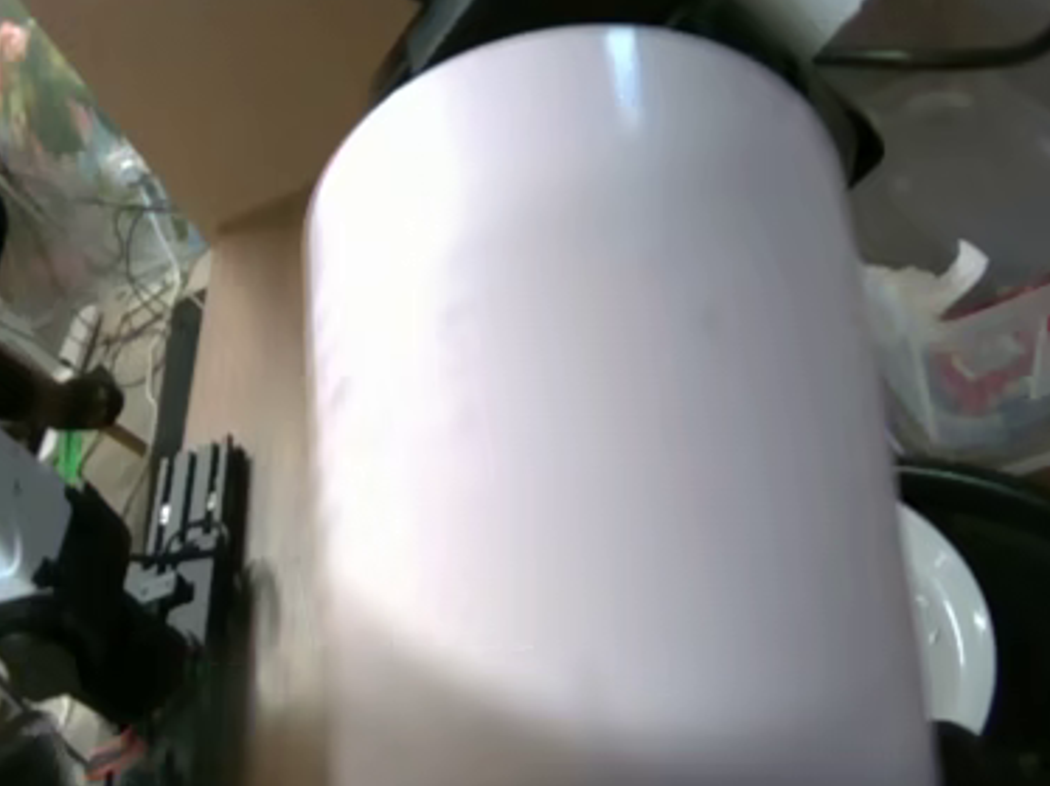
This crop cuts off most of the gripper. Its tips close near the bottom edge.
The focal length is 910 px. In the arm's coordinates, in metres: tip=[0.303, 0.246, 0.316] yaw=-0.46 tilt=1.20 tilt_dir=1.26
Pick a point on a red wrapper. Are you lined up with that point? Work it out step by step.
Red wrapper: at (1042, 307)
Where the gripper would land if it went straight down: (470, 765)
Error right in the image ~ 0.167 m
Error up in the image ~ 0.259 m
Image right, in the arm's axes = (cos(yaw), sin(yaw)) = (cos(-0.46), sin(-0.46)) = (0.896, -0.444)
Image up, in the arm's axes = (-sin(yaw), cos(yaw)) = (0.444, 0.896)
Move = error right * image right + error up * image up = 0.167 * (0.896, -0.444) + 0.259 * (0.444, 0.896) = (0.265, 0.158) m
New position = tip + move = (0.303, 0.246) + (0.265, 0.158) = (0.568, 0.404) m
Length of the move = sqrt(0.265**2 + 0.158**2) = 0.309 m
Lined up (within 0.02 m)? 0.309 >= 0.02, so no
